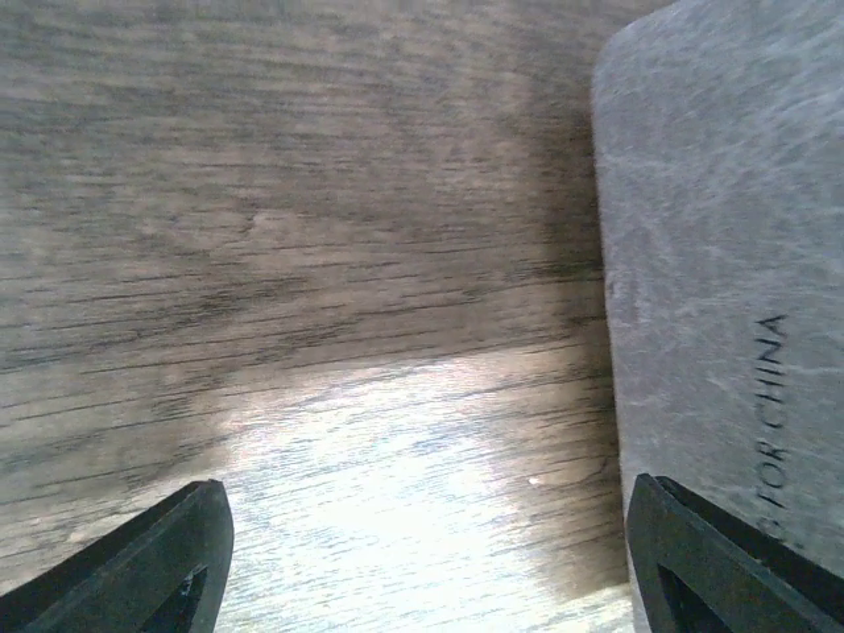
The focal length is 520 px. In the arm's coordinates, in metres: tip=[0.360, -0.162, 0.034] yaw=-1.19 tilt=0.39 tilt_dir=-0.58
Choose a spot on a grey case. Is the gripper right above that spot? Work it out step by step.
Grey case: at (719, 92)
Going straight down, the gripper lands at: (393, 448)
Error right in the picture ≈ 0.037 m
Error up in the picture ≈ 0.070 m
Picture right, in the arm's axes = (cos(yaw), sin(yaw)) = (cos(-1.19), sin(-1.19)) = (0.372, -0.928)
Picture up, in the arm's axes = (-sin(yaw), cos(yaw)) = (0.928, 0.372)
Move = error right × picture right + error up × picture up = 0.037 × (0.372, -0.928) + 0.070 × (0.928, 0.372) = (0.079, -0.008) m
New position = tip + move = (0.360, -0.162) + (0.079, -0.008) = (0.439, -0.170) m
Length of the move = √(0.079² + (-0.008)²) = 0.079 m
Lined up (within 0.02 m)? 0.079 ≥ 0.02, so no
